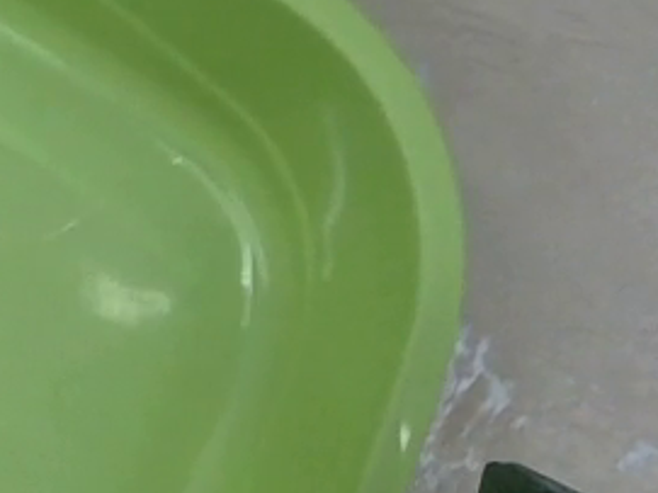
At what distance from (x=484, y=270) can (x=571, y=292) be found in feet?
0.074

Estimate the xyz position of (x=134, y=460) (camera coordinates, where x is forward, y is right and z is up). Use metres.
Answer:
(0.257, -0.048, -0.053)

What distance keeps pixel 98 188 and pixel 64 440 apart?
0.063 m

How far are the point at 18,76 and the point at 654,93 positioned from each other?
163 millimetres

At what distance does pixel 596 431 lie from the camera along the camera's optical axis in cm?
27.4

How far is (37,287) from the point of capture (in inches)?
10.15

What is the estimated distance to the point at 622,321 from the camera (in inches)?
10.92

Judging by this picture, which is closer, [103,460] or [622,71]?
[103,460]

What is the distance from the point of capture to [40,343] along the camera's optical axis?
0.257 metres

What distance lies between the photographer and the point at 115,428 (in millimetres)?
257

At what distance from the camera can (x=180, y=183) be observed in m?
0.263

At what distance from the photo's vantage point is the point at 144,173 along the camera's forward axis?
26.2 centimetres

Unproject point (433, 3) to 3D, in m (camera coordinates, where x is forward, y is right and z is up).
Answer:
(0.278, 0.026, 0.063)

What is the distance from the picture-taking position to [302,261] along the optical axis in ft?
0.869

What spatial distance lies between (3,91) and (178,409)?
9.2cm

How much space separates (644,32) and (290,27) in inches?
4.83

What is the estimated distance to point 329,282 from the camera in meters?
0.250

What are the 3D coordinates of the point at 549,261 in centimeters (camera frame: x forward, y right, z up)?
(27.6, 5.4, -0.3)

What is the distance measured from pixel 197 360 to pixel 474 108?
0.096m
